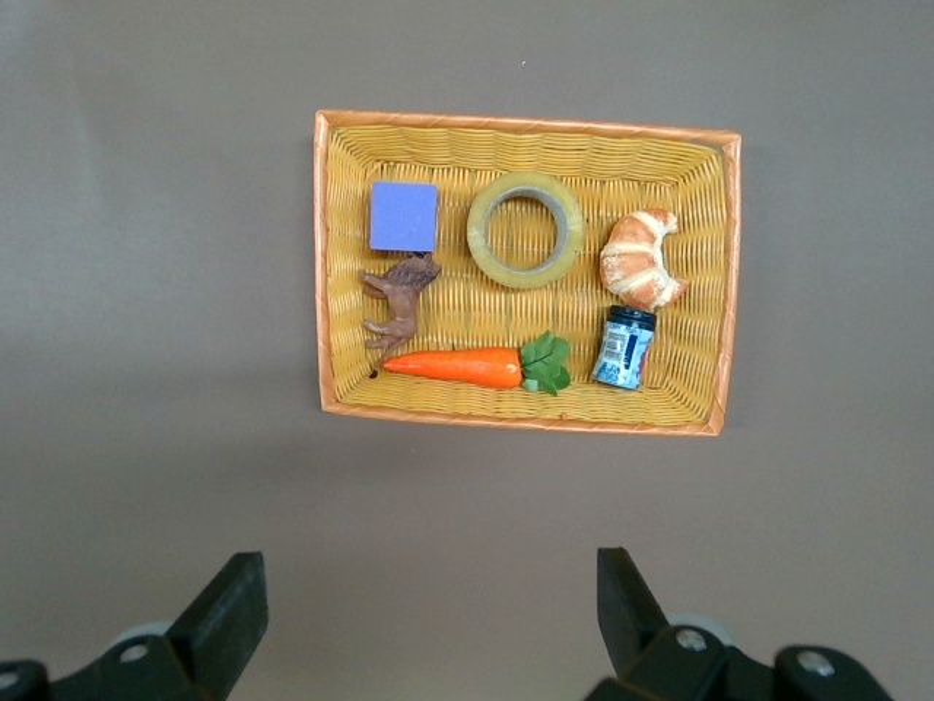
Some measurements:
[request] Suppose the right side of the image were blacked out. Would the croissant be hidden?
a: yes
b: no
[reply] a
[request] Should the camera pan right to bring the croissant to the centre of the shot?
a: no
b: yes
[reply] b
